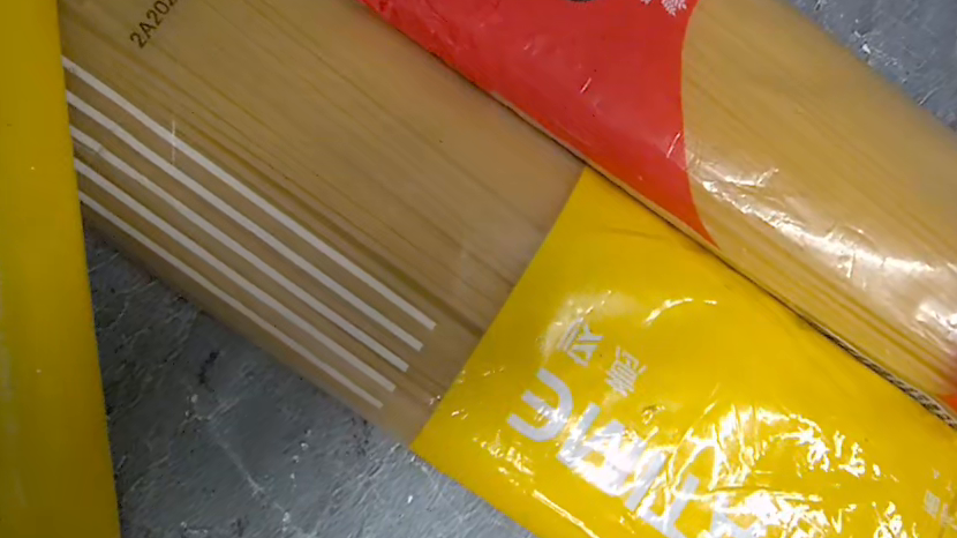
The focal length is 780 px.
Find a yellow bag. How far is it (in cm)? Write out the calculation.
Pixel: (353, 207)
Edges: (368, 416), (567, 155)
Size in pixels = sqrt((567 - 368)^2 + (416 - 155)^2) = 328 px
Real size ≈ 7.7 cm
Depth = focal length * real size / size in pixels = 780 * 7.7 / 328 = 18.3 cm
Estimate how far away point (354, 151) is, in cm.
18.3
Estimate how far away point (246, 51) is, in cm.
18.0
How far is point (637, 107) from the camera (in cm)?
18.9
